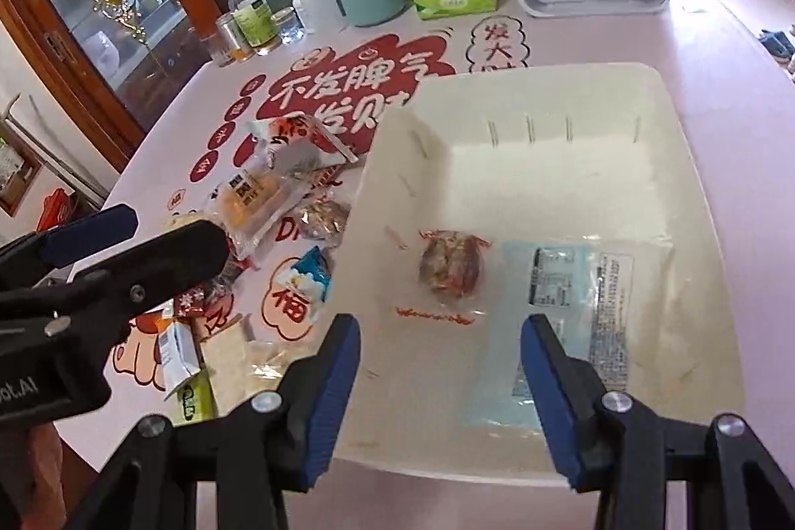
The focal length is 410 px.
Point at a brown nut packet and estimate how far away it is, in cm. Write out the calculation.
Pixel: (450, 269)
Opposite edges: (442, 296), (457, 231)
Size in pixels = √((457 − 442)² + (296 − 231)²) = 67 px
Physical size ≈ 5.2 cm
Distance = focal length × physical size ÷ size in pixels = 410 × 5.2 ÷ 67 = 31.8 cm
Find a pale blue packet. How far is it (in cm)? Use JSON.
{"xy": [561, 292], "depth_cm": 26.5}
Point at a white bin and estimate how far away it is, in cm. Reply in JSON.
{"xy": [691, 186], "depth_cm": 23.5}
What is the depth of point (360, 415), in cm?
25.7
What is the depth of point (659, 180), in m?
0.310
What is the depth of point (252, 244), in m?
0.387
